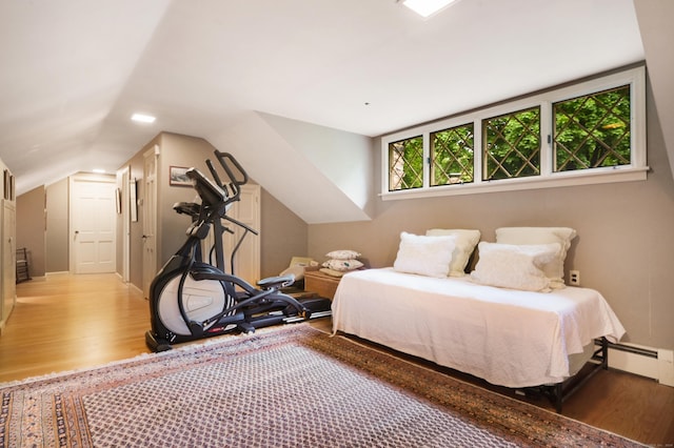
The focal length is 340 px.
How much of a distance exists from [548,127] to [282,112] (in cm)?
253

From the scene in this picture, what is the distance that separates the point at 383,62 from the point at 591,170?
1.82 meters

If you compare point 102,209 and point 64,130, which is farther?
point 102,209

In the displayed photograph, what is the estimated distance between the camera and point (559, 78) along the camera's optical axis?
2.75 metres

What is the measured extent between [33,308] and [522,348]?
5.34 metres

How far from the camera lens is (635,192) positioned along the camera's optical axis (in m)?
2.48

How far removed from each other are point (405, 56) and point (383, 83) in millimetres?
458

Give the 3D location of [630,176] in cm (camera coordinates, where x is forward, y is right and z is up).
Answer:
(249, 212, 35)

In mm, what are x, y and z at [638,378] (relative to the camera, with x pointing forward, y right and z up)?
(2406, 2106, -1077)

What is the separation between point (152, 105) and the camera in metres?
3.49

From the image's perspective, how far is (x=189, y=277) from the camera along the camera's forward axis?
302 centimetres

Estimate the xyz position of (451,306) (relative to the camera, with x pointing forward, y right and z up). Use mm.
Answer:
(2371, 786, -569)

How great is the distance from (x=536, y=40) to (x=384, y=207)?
8.33 ft

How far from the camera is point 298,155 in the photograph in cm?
404

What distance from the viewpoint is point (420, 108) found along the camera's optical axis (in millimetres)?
3494

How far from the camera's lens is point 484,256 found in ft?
9.18

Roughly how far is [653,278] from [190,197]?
4.81 meters

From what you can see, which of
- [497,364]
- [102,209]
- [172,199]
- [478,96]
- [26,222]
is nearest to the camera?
[497,364]

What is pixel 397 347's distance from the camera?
2730mm

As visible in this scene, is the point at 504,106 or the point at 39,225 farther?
the point at 39,225

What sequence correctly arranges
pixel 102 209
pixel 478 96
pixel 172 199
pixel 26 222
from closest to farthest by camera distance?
1. pixel 478 96
2. pixel 172 199
3. pixel 26 222
4. pixel 102 209

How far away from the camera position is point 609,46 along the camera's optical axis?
2.26 meters

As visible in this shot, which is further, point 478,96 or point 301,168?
point 301,168
